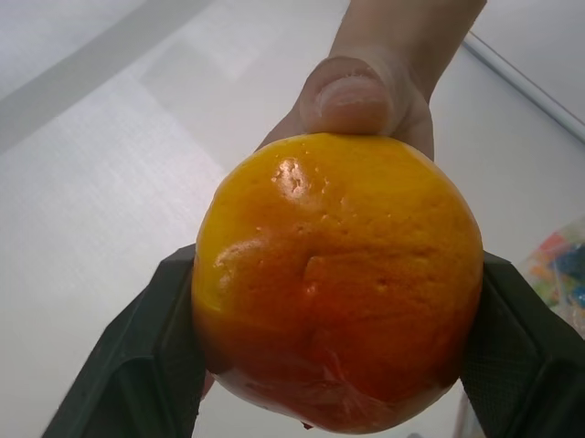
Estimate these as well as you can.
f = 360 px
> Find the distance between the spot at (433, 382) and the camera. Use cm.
It's roughly 7.0 cm from the lens.
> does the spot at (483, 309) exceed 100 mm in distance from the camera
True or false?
false
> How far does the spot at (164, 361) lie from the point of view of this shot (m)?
About 0.062 m from the camera.
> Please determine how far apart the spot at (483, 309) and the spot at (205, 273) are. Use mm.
Somewhere around 56 mm.
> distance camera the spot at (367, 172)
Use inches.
Roughly 2.8 in from the viewpoint.
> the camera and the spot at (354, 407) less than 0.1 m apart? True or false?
true
